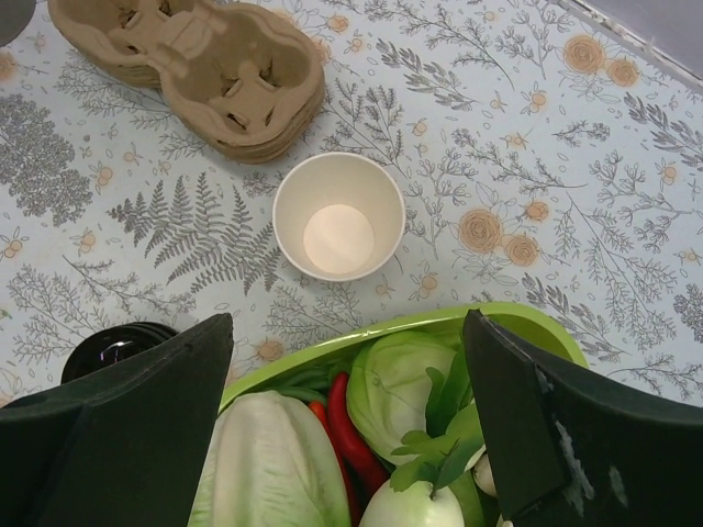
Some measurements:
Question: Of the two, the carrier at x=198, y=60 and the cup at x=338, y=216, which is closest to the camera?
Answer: carrier

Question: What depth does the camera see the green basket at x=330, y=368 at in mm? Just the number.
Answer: 315

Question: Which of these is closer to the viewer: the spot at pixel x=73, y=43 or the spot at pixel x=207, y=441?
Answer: spot at pixel x=207, y=441

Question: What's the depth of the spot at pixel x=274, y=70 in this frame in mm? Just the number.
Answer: 347

